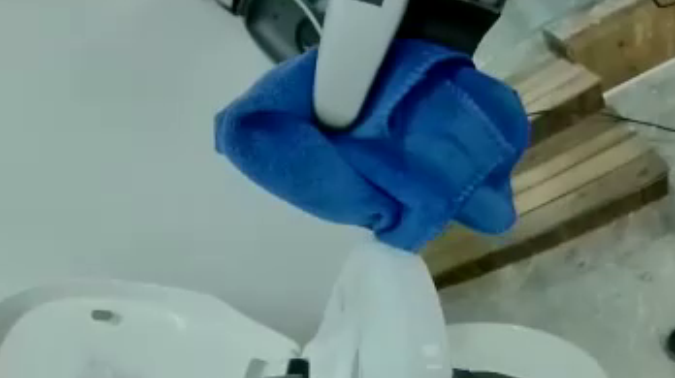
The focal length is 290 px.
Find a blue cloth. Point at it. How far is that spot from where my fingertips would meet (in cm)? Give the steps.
Where the fingertips would meet: at (398, 362), depth ≈ 11.0 cm
Blue cloth: at (429, 154), depth ≈ 13.7 cm
Ahead = object depth − fingertip depth = 13.7 − 11.0 = 2.7 cm
Right of the fingertips ≈ 1.7 cm
Down from the fingertips ≈ -8.9 cm
Total distance = √(ahead² + right² + down²) = √(2.7² + 1.7² + (-8.9)²) = 9.5 cm
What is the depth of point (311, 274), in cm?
88.5
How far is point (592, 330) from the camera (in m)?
0.615
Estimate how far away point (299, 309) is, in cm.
79.8
